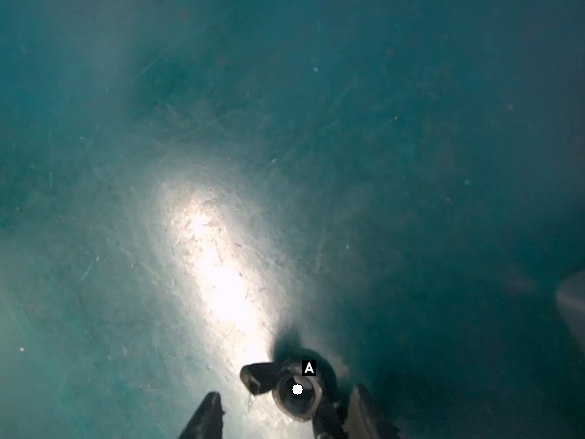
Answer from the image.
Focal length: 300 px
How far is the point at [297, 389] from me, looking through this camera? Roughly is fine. 11 centimetres
